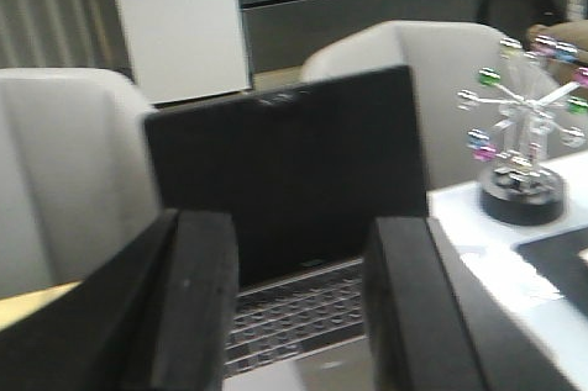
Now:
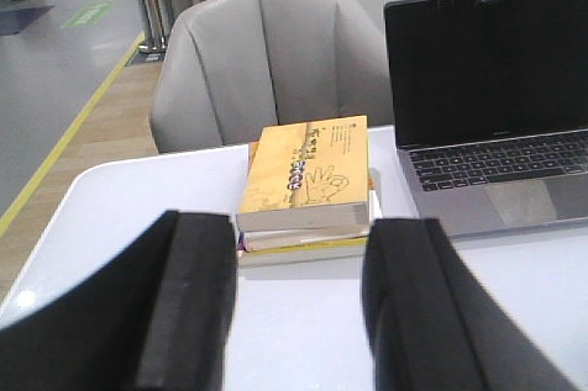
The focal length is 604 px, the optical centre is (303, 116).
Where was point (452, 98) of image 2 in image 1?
[247, 228]
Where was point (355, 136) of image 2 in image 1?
hidden
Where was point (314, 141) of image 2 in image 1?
hidden
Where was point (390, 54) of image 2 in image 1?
[161, 180]
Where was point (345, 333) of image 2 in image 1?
out of view
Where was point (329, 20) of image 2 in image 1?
[99, 113]
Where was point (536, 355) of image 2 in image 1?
on the gripper
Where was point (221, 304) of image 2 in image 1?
on the gripper
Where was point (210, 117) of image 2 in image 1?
out of view
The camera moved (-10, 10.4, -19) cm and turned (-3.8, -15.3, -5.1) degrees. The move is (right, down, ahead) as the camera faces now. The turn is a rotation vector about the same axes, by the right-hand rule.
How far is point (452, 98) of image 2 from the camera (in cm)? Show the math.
Same point in image 1: (247, 228)
Lens distortion: small
Corrected for the turn = (247, 228) rotated by (3.8, 15.3, 5.1) degrees = (401, 189)
Shift in y = 189 - 98 = 91 px
Pixels from centre = 189 - 116 = 73 px
Depth = (focal length · move down - pixels from centre · move ahead) / shift = (604 · 10.4 - 73 · (-19)) / 91 = (6281.6 - (-1387)) / 91 = 7668.6 / 91 = 84.3 cm
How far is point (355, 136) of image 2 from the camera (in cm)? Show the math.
Same point in image 1: hidden, so can't triangulate
Depth by eye ≈ 77.9 cm
